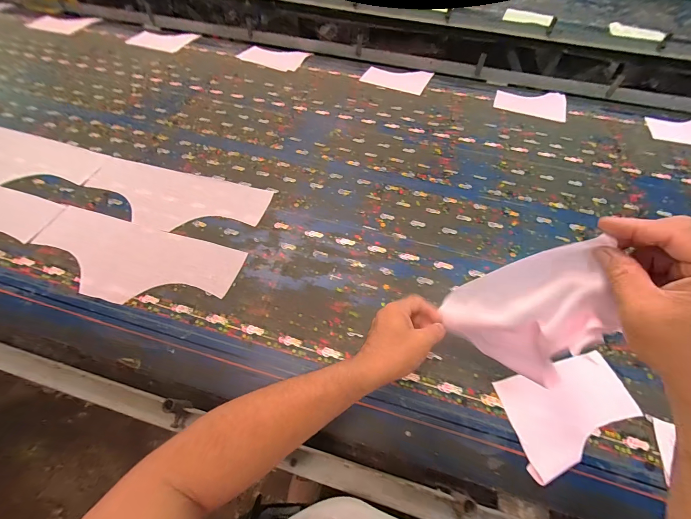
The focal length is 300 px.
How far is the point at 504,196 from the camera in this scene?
79.6 centimetres

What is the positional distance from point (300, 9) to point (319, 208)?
1.690 metres

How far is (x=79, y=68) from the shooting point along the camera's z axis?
1.181 meters

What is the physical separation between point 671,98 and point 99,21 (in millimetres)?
2409

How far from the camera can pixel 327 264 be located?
67.0cm

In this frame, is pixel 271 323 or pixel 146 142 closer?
pixel 271 323

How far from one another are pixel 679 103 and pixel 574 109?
397 millimetres

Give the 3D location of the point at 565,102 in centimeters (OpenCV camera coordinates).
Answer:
(76.8, -54.6, 104.6)

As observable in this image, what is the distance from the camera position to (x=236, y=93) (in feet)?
3.510

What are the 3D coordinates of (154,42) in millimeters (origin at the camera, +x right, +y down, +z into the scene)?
(-825, -936, 1291)

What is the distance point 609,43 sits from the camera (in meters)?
1.502

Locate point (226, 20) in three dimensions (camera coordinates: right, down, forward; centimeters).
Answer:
(-86.8, -174.4, 218.7)

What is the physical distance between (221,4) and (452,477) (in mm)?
2752

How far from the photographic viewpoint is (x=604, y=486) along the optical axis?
468 millimetres

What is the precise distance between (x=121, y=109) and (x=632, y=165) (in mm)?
1612

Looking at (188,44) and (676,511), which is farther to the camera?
(188,44)

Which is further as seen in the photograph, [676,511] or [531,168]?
[531,168]

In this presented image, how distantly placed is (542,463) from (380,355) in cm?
36.6

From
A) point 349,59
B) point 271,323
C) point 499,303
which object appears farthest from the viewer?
point 349,59

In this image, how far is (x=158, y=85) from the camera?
109.4 cm

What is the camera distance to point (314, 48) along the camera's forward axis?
1.254 metres

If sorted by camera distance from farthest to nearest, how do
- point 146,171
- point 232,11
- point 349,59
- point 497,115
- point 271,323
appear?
point 232,11 → point 349,59 → point 497,115 → point 146,171 → point 271,323

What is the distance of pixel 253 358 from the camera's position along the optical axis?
56.4cm
